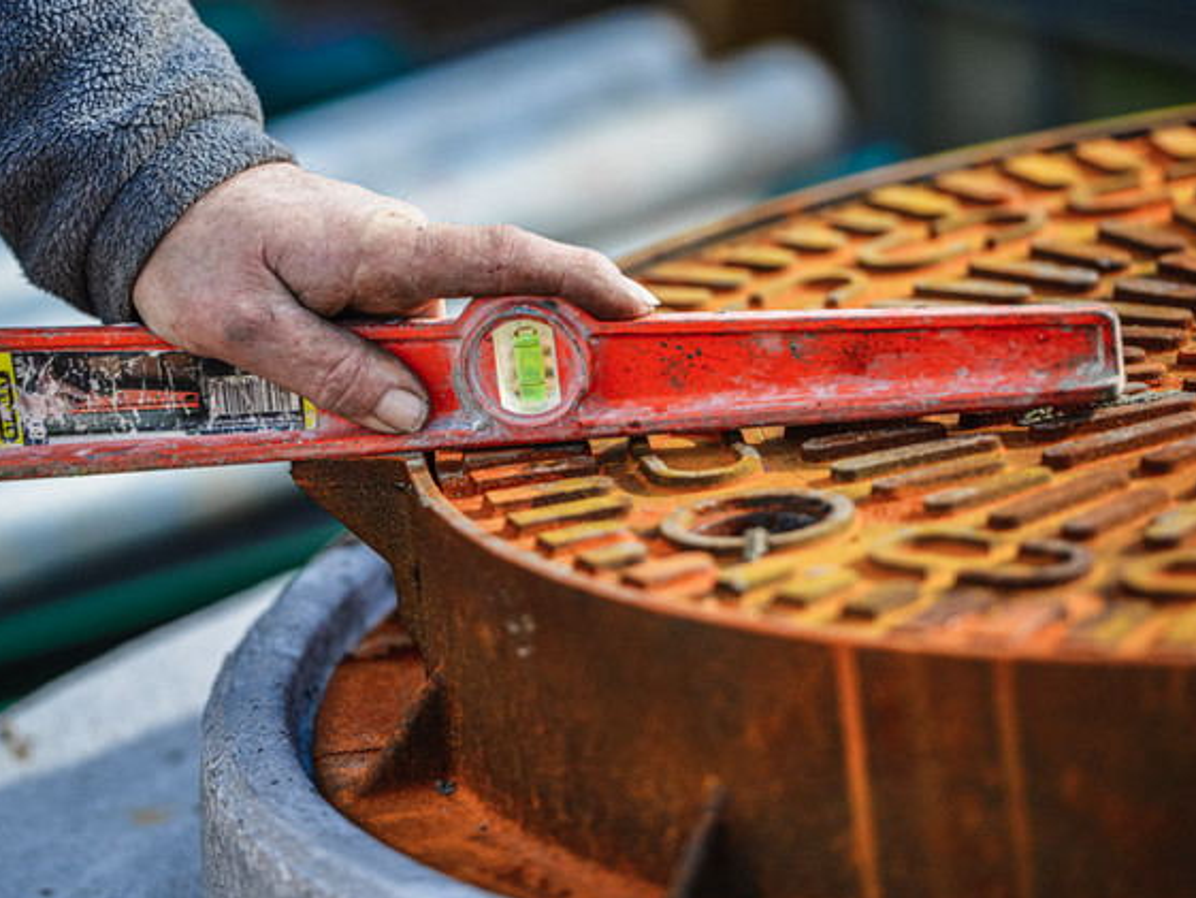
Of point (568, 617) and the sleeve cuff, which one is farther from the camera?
sleeve cuff

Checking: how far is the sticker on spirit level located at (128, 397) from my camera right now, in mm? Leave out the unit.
776

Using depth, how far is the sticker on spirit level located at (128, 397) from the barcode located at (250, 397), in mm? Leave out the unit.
40

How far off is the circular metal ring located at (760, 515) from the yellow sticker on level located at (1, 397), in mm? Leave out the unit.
254

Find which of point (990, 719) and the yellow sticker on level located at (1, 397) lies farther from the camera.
yellow sticker on level located at (1, 397)

